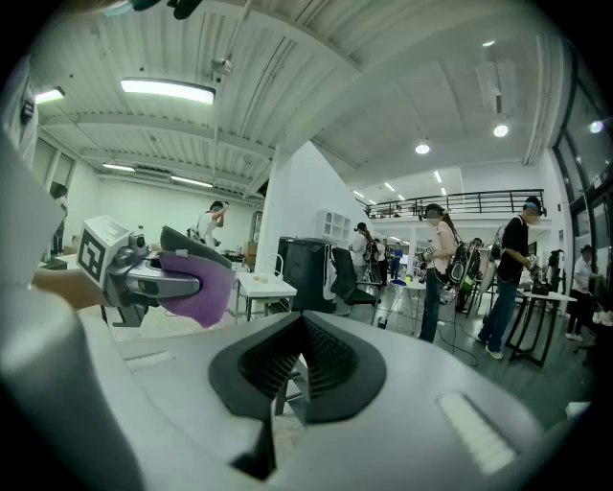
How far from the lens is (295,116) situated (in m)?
1.622

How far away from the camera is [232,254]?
2922 millimetres

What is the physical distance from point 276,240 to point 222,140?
1909 mm

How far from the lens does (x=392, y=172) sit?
5.866 metres

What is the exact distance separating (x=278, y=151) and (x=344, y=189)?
2.411 m

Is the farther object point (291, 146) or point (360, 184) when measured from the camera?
point (360, 184)

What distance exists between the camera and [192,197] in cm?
392.5

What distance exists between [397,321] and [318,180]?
3298mm

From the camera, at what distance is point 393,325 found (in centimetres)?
171.2

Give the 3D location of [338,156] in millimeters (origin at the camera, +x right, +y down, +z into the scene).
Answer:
(1792, -4095, 6429)

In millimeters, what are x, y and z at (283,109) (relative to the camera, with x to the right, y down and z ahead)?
(-234, -1708, 1514)

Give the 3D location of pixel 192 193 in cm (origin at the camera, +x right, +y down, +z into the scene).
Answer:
(-354.1, -152.5, 391.7)

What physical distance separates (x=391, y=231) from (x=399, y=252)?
1.326 metres

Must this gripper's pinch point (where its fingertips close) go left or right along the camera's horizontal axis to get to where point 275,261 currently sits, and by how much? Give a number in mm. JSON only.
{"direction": "left", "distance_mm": 383}

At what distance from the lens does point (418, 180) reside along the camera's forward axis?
225.38 inches

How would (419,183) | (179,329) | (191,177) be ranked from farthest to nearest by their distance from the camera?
(419,183)
(191,177)
(179,329)

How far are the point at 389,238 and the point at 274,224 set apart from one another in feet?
19.870

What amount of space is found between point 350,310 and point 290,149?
263.1 cm

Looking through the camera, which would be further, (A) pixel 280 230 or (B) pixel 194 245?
(A) pixel 280 230

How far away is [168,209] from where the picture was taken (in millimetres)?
3543

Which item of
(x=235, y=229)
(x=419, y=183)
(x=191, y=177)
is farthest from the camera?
(x=419, y=183)

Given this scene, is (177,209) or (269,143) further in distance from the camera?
(177,209)

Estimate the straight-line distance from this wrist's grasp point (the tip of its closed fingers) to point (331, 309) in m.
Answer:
2.180

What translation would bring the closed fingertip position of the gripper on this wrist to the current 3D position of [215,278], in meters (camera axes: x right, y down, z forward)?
(-0.123, 0.005, 0.091)

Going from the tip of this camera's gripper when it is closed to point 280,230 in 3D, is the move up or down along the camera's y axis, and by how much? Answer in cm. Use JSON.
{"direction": "up", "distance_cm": 20.0}

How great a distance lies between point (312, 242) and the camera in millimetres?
1853

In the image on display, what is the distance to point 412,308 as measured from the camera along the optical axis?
7.849ft
